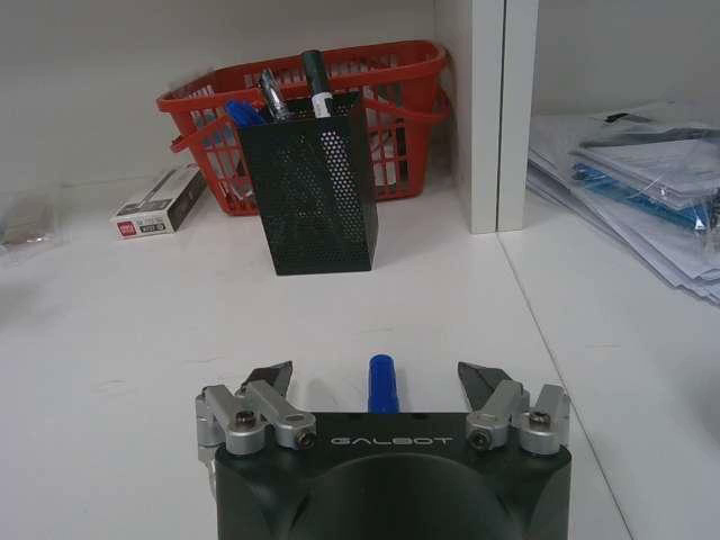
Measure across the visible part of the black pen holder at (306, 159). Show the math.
Actual size ≈ 12.1 cm
Opposite edges: (299, 99), (320, 272)
Size in pixels = √((320 − 299)² + (272 − 99)²) = 174 px
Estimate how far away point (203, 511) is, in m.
0.18
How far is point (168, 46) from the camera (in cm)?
47.9
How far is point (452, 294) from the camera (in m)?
0.27
